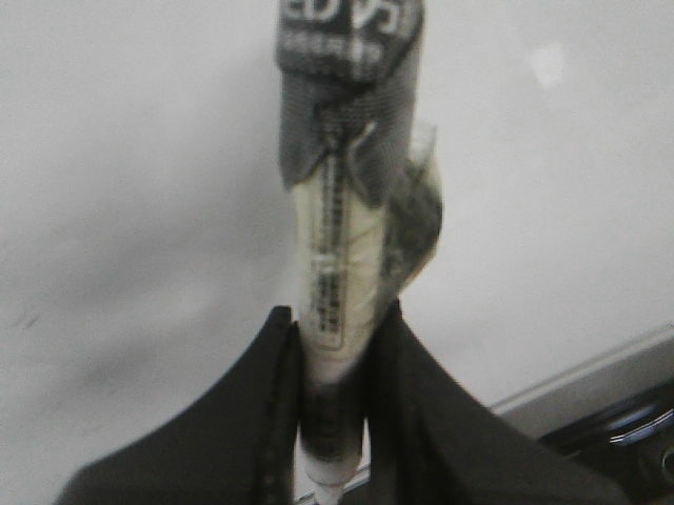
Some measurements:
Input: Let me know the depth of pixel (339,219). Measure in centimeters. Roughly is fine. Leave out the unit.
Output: 9
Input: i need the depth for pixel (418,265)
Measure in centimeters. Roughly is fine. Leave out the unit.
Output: 11
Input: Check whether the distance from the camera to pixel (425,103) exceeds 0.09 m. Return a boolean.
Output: True
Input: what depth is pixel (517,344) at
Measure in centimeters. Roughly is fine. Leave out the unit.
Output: 28
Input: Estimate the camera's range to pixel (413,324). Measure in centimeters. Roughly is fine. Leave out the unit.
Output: 24
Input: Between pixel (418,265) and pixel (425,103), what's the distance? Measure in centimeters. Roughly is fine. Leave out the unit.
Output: 7
